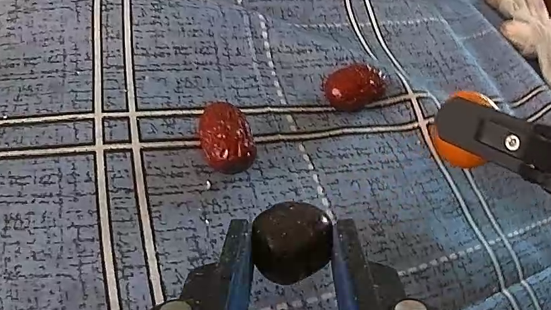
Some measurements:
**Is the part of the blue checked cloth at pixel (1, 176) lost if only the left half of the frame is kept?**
No

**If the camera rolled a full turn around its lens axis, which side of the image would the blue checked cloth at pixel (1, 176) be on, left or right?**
Left

